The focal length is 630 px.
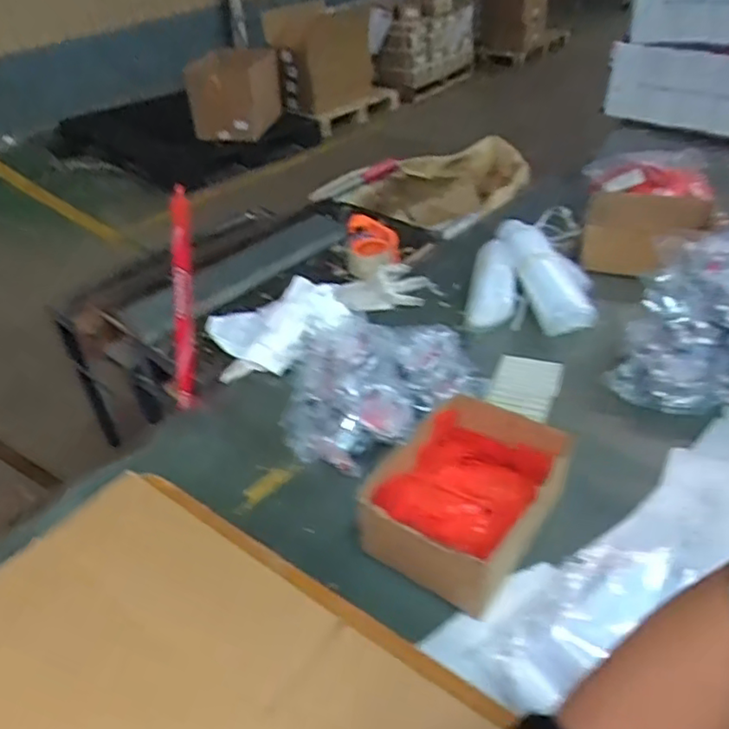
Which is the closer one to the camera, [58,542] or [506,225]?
[58,542]

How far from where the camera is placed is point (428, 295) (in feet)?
3.440

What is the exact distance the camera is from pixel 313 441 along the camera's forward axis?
782mm

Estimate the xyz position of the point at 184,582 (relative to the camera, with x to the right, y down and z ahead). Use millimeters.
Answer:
(-173, 209, 602)

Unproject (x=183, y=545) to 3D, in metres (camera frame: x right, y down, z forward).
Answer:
(-0.182, 0.182, 0.630)

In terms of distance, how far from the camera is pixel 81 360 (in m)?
1.338

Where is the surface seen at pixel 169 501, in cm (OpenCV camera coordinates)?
(-20.8, 14.6, 66.6)

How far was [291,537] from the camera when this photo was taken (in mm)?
691

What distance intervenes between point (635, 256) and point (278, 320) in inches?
23.19

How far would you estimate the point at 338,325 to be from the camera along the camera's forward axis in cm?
84.6

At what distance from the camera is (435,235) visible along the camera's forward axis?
1236mm

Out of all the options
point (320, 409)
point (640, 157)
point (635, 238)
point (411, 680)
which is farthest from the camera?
point (640, 157)

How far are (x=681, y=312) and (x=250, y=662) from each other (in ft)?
2.226

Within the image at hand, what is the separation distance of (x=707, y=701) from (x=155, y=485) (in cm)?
54.5

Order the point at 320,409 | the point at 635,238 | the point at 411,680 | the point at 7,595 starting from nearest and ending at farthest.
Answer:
1. the point at 411,680
2. the point at 7,595
3. the point at 320,409
4. the point at 635,238

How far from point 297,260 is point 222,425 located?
1.534ft

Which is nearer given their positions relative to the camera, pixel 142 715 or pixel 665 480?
pixel 142 715

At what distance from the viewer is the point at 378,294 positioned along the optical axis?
1051 millimetres

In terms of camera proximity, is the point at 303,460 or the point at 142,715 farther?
the point at 303,460

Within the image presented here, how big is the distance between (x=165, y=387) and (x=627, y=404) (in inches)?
28.43

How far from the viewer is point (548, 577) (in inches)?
25.09

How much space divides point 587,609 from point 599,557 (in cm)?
6.0

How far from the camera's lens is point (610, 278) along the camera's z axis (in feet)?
3.397
